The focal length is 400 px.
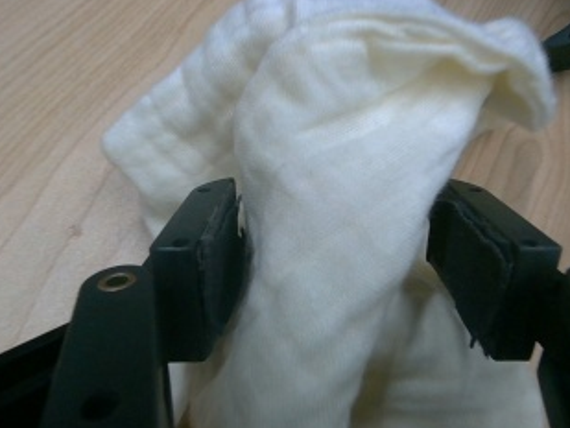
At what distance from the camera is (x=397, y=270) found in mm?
74

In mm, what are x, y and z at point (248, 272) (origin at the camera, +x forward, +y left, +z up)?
(88, 8, -13)

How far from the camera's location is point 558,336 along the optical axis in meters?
0.065

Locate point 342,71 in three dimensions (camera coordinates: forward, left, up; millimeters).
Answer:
(79, -11, 28)

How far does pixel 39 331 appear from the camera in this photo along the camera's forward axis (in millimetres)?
109

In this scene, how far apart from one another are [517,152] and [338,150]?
103 mm

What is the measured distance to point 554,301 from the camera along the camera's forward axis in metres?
0.068

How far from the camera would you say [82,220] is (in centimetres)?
12.4

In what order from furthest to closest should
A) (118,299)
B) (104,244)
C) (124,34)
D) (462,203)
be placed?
(124,34)
(104,244)
(462,203)
(118,299)

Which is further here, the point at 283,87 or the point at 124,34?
the point at 124,34

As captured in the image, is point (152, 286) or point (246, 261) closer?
point (152, 286)

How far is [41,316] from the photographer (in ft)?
0.364

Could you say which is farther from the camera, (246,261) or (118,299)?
(246,261)

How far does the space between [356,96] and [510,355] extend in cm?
5.8

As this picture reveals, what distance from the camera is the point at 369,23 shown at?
77 mm

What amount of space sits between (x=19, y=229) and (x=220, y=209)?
7.4cm

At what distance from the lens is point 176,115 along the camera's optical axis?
107 millimetres

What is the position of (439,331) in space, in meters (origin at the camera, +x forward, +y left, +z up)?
(0.099, -0.039, -0.030)

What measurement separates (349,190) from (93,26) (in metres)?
0.139

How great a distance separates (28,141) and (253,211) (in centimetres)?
9.2

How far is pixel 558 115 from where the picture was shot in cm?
15.8

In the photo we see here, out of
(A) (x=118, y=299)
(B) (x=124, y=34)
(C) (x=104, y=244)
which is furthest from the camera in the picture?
(B) (x=124, y=34)
